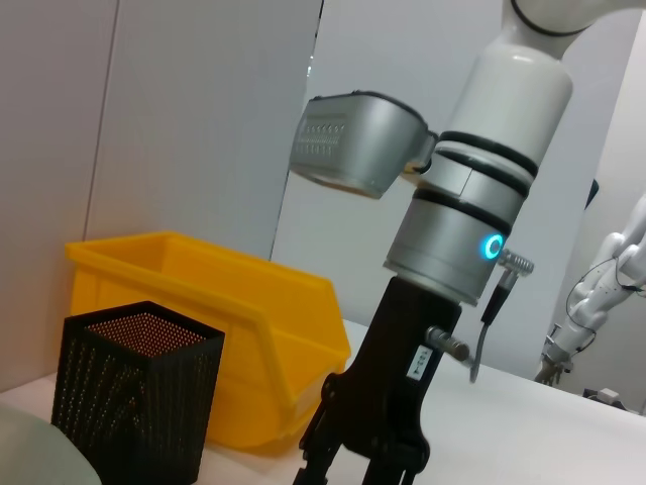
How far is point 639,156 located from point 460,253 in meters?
2.413

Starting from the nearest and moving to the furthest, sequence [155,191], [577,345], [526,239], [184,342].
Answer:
[184,342] → [155,191] → [526,239] → [577,345]

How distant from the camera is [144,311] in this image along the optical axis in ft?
1.443

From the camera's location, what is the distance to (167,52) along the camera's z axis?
56.8cm

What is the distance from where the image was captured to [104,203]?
0.545 metres

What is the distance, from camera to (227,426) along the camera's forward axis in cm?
47.9

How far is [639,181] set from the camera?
2.412m

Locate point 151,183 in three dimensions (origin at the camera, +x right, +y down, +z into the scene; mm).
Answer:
(-160, -60, 599)

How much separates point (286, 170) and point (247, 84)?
187 mm

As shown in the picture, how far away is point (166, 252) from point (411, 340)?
347 mm

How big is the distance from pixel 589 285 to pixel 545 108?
1890mm

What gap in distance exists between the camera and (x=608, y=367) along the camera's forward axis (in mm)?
2498

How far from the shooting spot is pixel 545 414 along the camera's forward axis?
692 mm

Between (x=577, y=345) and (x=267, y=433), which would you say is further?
(x=577, y=345)

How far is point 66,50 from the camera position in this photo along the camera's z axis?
1.513ft

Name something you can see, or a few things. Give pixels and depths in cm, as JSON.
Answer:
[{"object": "yellow bin", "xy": [222, 303], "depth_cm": 45.4}, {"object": "pen holder", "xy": [136, 405], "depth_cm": 35.9}]

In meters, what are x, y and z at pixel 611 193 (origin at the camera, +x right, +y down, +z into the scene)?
(1.161, -0.204, 2.448)

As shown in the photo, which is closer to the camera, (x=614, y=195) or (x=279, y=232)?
(x=279, y=232)
